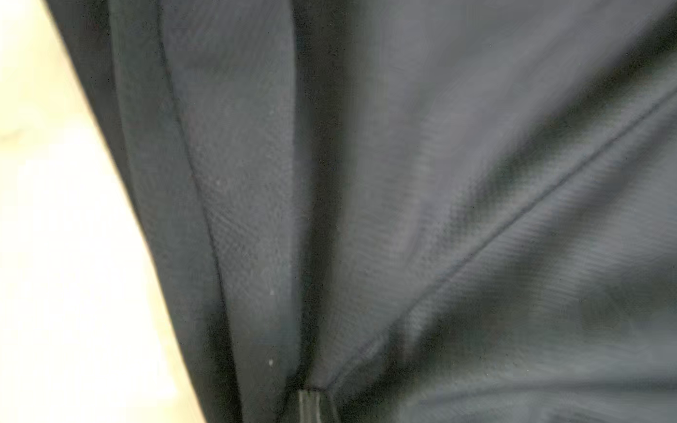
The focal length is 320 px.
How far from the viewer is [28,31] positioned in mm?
95

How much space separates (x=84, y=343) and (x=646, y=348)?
16.7cm

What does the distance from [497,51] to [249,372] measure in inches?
4.25

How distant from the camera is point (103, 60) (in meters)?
0.09

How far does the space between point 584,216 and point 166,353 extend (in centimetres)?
13.1

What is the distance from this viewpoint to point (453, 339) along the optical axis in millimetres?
97

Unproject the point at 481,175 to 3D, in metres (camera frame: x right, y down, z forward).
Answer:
(0.040, -0.009, 0.095)

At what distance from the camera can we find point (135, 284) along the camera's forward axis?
9.7 cm

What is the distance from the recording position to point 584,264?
0.10 meters

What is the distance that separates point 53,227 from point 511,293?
5.48 inches

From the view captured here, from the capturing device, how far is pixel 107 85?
94 mm

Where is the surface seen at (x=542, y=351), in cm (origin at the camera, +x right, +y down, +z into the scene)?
(5.7, 3.7, 9.4)

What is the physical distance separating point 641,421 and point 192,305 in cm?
13.5

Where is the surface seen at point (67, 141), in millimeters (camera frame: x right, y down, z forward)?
(-84, -20, 96)

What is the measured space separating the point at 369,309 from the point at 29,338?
4.13 inches

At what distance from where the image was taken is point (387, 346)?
0.10 meters

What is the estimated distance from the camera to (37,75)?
0.10 meters

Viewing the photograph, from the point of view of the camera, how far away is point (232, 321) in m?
0.09
